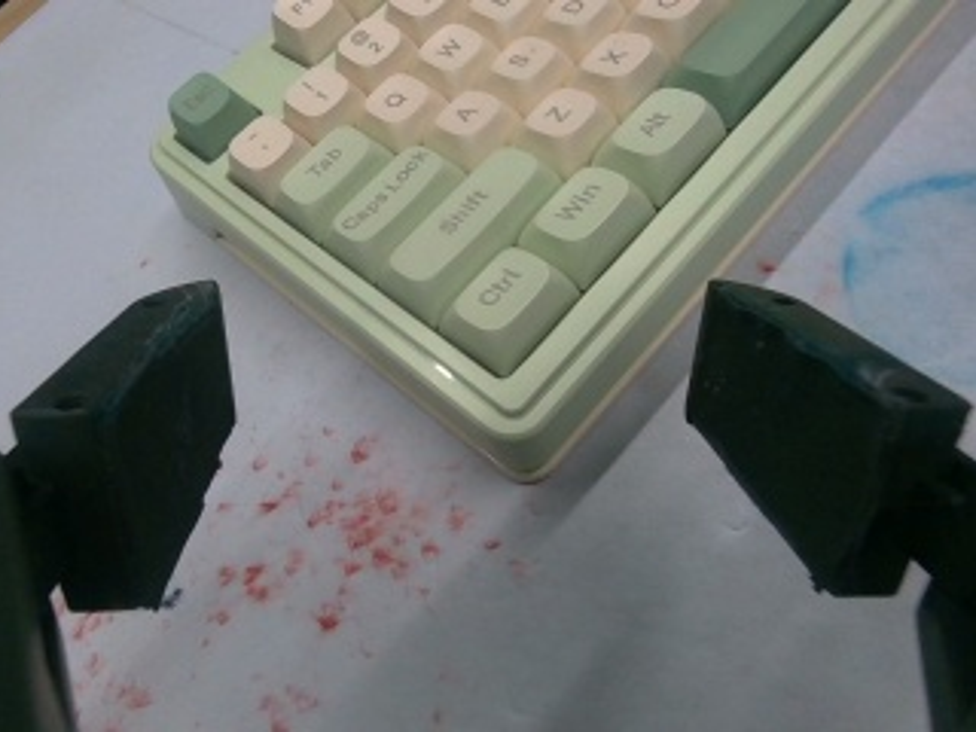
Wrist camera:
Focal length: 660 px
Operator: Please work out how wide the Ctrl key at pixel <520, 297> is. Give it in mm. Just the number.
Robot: 22
